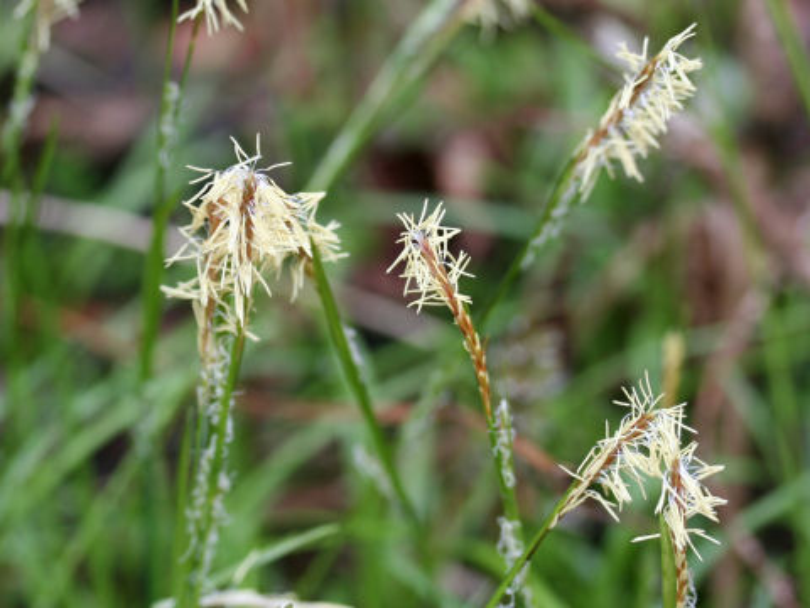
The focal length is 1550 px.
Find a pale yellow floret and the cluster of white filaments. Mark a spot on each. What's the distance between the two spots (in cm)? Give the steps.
Pale yellow floret: pixel (247, 237), depth ≈ 12.1 cm
Cluster of white filaments: pixel (626, 125), depth ≈ 13.7 cm
Gap across the image ≈ 3.3 cm
Depth gap = 13.7 - 12.1 = 1.6 cm
Distance = sqrt(gap across the image^2 + depth gap^2) = sqrt(3.3^2 + 1.6^2) = 3.7 cm
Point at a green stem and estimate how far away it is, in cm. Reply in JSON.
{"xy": [161, 196], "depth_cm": 16.5}
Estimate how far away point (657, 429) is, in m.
0.12
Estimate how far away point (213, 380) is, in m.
0.14
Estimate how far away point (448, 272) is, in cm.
12.4
